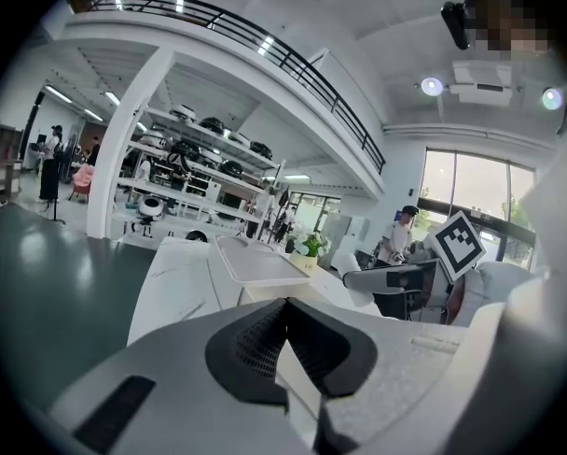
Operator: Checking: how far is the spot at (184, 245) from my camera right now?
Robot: ~0.44 metres
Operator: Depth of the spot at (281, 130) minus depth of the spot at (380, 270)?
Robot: ~2.41 metres
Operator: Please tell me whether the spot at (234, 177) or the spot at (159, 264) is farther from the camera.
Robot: the spot at (234, 177)
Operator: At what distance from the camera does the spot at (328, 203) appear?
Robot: ~5.33 metres
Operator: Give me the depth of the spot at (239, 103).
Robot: ~2.04 metres
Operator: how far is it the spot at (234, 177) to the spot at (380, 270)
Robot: ~1.90 metres
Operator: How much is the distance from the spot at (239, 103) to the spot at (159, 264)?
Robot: ~2.98 metres
